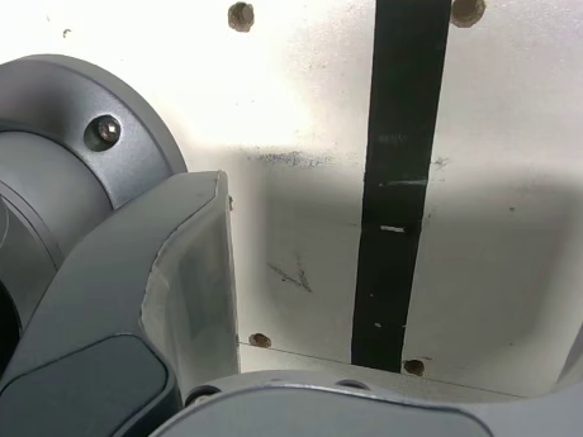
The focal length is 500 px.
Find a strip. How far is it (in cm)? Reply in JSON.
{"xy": [397, 171], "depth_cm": 16.2}
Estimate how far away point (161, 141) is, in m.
0.18
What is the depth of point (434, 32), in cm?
13.9
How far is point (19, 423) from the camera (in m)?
0.07
